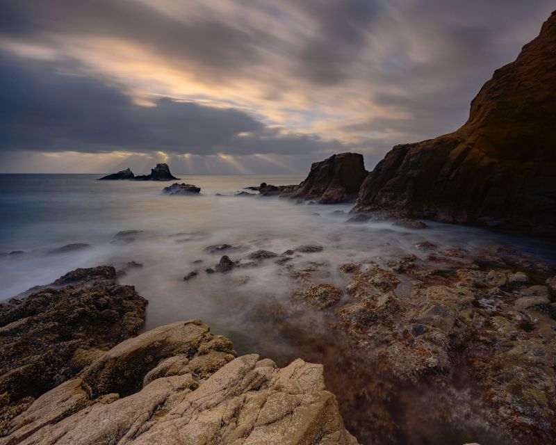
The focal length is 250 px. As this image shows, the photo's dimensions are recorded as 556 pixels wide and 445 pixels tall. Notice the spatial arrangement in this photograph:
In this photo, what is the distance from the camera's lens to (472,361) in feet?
17.4

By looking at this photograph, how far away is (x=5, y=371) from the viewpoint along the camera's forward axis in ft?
15.6

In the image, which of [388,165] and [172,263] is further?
[388,165]

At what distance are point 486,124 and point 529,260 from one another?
12176mm

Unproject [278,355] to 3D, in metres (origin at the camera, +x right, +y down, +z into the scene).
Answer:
(0.01, 3.22, 6.00)

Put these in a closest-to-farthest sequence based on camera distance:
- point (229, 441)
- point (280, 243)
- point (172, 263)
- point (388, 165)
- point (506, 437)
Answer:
point (229, 441), point (506, 437), point (172, 263), point (280, 243), point (388, 165)

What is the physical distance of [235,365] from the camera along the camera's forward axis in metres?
4.40

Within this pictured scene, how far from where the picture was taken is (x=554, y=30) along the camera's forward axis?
1730 centimetres

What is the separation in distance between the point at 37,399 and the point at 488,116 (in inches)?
1018

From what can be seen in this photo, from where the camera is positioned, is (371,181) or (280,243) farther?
(371,181)

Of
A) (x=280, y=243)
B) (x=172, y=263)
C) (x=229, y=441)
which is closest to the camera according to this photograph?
(x=229, y=441)

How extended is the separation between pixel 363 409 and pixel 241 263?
7.87 m

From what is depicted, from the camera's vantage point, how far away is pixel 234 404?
344 cm

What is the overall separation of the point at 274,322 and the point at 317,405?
4123 millimetres

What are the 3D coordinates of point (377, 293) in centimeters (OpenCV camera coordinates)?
(315, 225, 791)

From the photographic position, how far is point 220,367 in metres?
4.66

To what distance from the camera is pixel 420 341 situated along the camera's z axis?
5.70m

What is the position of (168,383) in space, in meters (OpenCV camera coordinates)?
(-1.83, 2.68, 4.14)

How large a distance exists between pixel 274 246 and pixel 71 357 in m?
10.4

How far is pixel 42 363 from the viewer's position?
4.96m

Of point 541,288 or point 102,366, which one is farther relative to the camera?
point 541,288

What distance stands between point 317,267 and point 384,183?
553 inches

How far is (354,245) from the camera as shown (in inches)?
548
